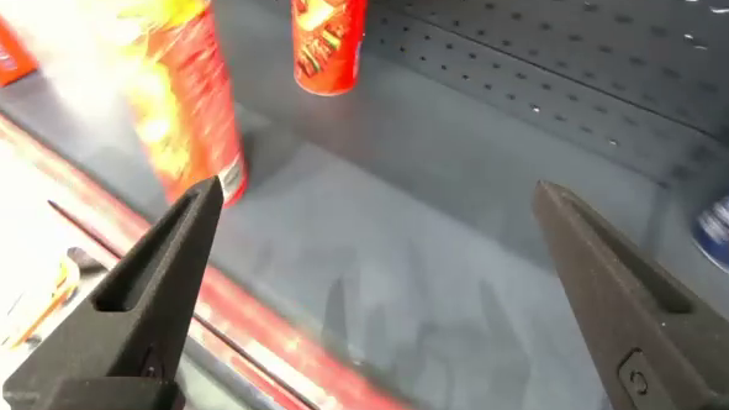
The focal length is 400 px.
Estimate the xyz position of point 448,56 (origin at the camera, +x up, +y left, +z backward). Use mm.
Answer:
(151, -85, -413)

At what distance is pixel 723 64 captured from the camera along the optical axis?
30.4cm

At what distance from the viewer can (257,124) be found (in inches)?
15.87

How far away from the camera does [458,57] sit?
40.9 centimetres

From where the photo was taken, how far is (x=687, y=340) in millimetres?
74

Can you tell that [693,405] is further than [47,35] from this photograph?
No

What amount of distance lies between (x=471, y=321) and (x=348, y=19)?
276 millimetres

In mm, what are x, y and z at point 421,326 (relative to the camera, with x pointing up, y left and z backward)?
(-90, -42, -301)

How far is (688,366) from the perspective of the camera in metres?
0.069

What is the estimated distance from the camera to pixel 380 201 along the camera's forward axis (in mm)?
363

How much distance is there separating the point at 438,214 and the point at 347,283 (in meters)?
0.105

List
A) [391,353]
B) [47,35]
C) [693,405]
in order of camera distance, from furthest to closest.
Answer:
1. [47,35]
2. [391,353]
3. [693,405]

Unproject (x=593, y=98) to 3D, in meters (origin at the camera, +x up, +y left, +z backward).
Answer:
(0.095, -0.205, -0.367)

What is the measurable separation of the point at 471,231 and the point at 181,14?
267 millimetres

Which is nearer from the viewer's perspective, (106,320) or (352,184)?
(106,320)

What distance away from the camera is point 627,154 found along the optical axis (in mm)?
384

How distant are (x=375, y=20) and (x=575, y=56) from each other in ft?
0.651

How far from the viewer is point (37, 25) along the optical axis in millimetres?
478

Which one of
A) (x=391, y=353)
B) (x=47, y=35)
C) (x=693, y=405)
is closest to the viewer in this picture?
(x=693, y=405)

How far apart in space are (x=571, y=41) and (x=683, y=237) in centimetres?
19.9

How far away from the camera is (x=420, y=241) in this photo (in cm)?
34.2

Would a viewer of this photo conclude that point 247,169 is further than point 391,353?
Yes

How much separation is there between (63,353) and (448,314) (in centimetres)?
27.3
